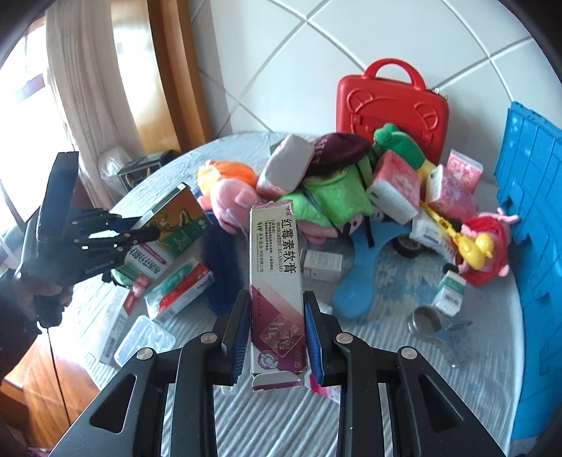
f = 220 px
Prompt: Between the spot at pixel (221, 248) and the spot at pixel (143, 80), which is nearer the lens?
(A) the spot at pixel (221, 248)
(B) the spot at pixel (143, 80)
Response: A

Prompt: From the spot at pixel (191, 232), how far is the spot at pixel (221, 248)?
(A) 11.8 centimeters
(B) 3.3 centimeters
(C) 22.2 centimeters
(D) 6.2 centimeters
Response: D

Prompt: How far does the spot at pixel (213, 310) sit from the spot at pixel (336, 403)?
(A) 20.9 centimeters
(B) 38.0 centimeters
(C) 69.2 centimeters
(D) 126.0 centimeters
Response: A

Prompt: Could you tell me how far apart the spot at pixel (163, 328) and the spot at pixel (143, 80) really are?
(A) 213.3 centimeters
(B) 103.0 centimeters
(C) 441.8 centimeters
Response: B

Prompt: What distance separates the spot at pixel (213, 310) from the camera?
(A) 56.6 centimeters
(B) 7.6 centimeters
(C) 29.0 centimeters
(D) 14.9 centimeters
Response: C

